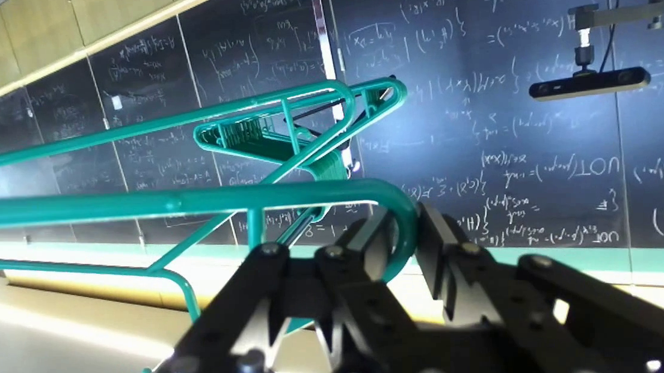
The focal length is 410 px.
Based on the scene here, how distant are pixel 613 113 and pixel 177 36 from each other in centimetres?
231.3

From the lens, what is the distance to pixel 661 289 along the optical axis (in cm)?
165.3

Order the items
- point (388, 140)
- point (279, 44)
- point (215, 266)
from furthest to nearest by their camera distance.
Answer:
point (215, 266) > point (279, 44) > point (388, 140)

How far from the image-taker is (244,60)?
2311mm

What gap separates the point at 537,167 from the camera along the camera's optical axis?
5.704ft

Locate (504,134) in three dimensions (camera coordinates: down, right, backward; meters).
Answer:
(-0.222, 0.730, -1.761)

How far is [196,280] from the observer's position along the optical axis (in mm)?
3102

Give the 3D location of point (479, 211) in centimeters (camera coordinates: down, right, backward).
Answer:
(11.3, 67.4, -190.7)

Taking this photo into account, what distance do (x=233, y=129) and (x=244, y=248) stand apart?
2.03 m

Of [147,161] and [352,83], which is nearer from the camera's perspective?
[352,83]

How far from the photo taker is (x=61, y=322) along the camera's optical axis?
12.080ft

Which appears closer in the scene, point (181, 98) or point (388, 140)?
point (388, 140)

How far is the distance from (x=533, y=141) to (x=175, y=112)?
2.12 meters

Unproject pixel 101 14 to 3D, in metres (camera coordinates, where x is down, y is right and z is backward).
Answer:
(-1.204, -1.608, -2.798)

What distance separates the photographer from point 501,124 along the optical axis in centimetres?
175.5

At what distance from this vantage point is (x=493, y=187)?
1.85 m

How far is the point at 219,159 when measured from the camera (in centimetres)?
261.8

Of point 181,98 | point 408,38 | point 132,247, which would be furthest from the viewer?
point 132,247

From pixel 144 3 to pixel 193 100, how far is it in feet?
2.29

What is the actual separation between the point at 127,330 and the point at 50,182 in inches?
62.67

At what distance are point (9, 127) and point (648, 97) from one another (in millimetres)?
4837

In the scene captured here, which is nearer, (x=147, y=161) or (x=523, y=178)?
(x=523, y=178)

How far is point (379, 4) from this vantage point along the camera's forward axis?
185.0 centimetres
